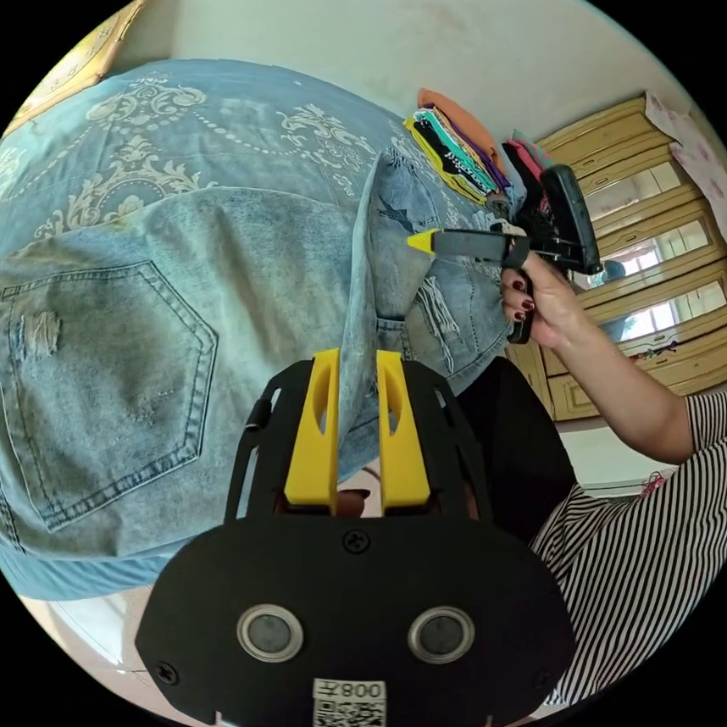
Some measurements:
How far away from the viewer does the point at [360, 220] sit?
13 inches
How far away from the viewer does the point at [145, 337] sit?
6 inches
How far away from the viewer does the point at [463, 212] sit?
28 inches
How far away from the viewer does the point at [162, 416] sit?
6 inches
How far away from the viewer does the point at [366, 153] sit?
18 inches
